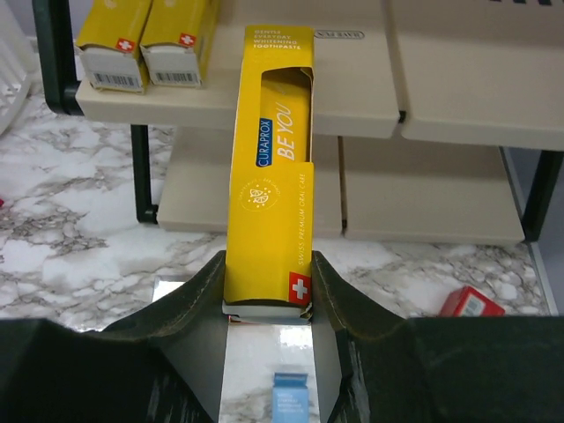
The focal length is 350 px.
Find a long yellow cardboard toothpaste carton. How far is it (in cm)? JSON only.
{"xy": [270, 198], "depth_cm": 14.1}
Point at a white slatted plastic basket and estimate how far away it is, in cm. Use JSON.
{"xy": [18, 65], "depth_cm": 49.2}
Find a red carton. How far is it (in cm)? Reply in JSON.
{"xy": [467, 303], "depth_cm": 38.8}
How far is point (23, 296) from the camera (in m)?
0.401
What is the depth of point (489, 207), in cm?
45.8
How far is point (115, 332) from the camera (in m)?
0.066
